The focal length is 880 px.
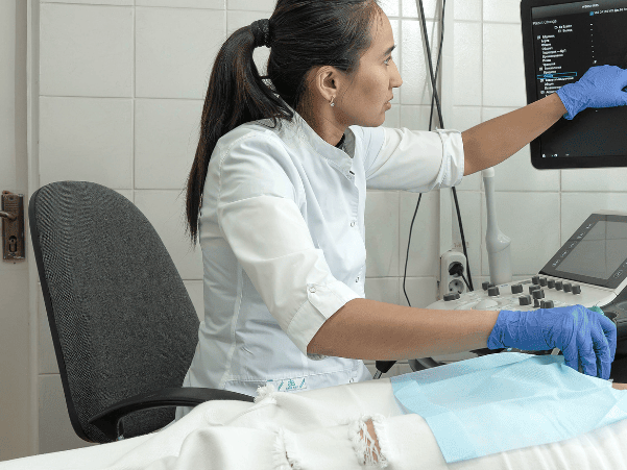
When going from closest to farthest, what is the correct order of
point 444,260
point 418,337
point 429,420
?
point 429,420 → point 418,337 → point 444,260

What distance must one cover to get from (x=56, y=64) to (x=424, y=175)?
96 centimetres

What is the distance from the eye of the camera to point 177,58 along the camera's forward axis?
7.23ft

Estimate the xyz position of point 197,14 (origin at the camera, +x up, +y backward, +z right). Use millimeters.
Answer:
(554, -2205, -287)

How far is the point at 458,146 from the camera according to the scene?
1.87 meters

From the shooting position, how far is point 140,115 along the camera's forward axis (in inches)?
86.6

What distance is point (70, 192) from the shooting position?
5.27 ft

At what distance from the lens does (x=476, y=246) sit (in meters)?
2.32

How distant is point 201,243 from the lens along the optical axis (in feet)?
5.12

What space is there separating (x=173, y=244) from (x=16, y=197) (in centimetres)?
44

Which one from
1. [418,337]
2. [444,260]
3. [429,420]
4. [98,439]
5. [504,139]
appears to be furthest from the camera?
[444,260]

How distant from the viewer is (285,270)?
132 cm

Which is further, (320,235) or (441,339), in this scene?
(320,235)

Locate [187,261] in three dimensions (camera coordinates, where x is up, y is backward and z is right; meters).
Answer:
(-0.07, -2.26, -0.32)

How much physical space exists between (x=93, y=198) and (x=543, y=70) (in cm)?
96

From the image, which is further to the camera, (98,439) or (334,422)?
(98,439)

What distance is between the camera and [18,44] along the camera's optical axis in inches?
90.7

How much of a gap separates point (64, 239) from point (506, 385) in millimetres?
789

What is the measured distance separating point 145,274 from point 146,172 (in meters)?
0.56

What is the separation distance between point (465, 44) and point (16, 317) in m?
1.39

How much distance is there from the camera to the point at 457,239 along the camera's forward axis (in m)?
2.32

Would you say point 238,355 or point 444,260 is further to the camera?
point 444,260

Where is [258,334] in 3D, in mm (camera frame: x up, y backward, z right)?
(-170, -1518, -93)
